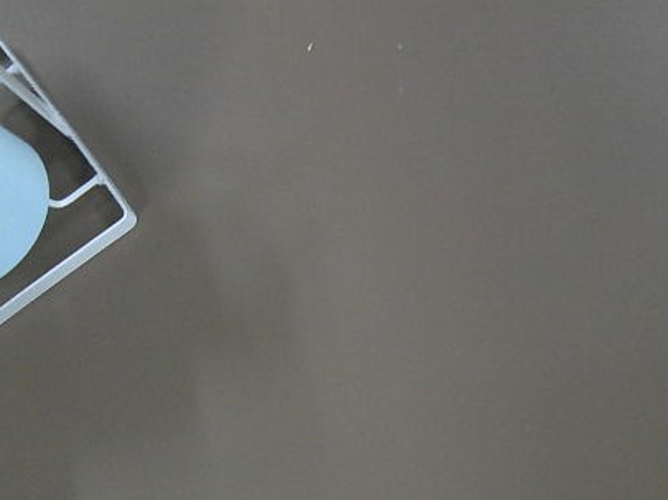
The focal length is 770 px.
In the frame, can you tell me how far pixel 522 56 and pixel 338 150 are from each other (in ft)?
0.347

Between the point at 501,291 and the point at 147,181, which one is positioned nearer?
the point at 501,291

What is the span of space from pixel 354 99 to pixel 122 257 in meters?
0.143

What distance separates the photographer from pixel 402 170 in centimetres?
38.8

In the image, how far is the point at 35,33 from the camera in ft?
1.382

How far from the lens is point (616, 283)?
1.205 ft

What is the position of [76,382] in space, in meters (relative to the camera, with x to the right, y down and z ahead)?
(-0.127, 0.066, 0.378)

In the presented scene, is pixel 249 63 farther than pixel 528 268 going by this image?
Yes

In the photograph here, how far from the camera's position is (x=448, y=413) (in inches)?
14.18

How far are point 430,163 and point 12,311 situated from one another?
0.222m

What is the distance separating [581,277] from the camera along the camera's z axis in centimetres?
36.9

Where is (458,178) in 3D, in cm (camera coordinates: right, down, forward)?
(6.2, -3.6, 38.5)

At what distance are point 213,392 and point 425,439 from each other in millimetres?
106

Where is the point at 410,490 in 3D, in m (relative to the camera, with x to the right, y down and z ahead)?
(0.036, 0.114, 0.354)

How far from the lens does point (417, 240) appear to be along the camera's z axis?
1.246 feet

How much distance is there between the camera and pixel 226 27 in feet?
1.355

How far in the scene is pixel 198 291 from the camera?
0.383 metres

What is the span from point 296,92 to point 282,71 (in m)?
0.014

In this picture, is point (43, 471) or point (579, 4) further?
point (579, 4)

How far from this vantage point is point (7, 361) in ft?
1.258

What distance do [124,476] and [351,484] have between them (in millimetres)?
110
